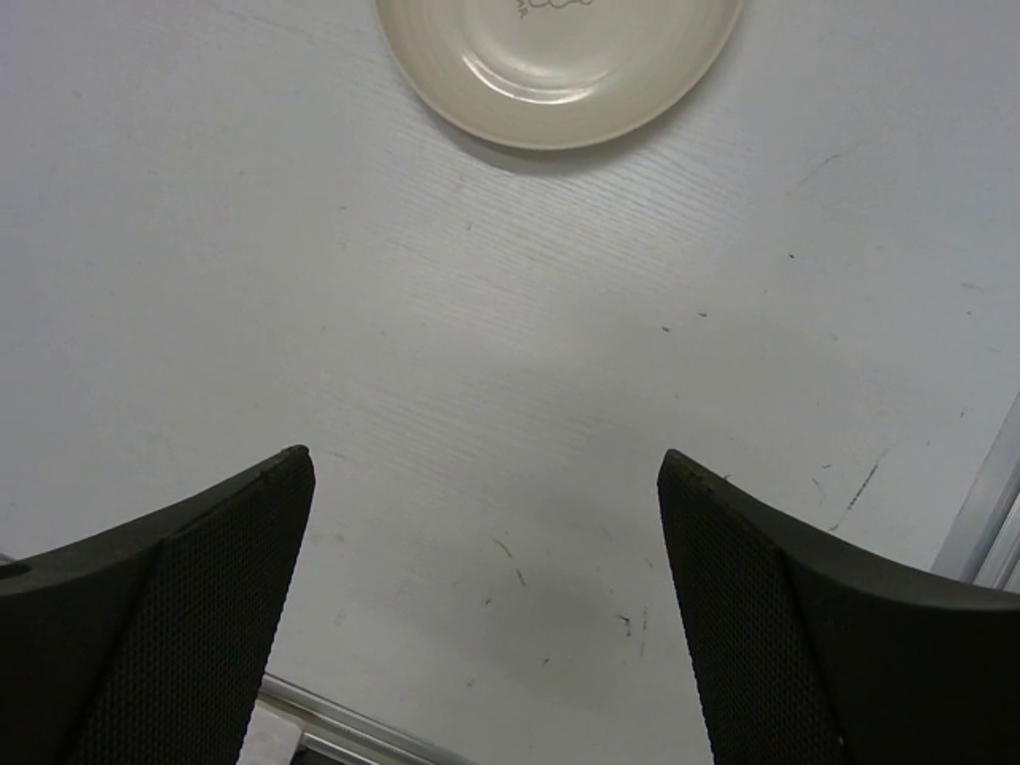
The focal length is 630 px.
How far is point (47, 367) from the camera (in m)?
0.403
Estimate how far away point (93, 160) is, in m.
0.384
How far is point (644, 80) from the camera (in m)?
0.342
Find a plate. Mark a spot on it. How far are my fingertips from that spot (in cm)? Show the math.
Where the fingertips would meet: at (483, 461), depth ≈ 14.9 cm
Plate: at (521, 72), depth ≈ 34.9 cm
Forward = object depth - fingertip depth = 34.9 - 14.9 = 20.0 cm
Right of the fingertips ≈ 1.3 cm
Down from the fingertips ≈ -19.6 cm
Distance = √(forward² + right² + down²) = √(20.0² + 1.3² + (-19.6)²) = 28.0 cm
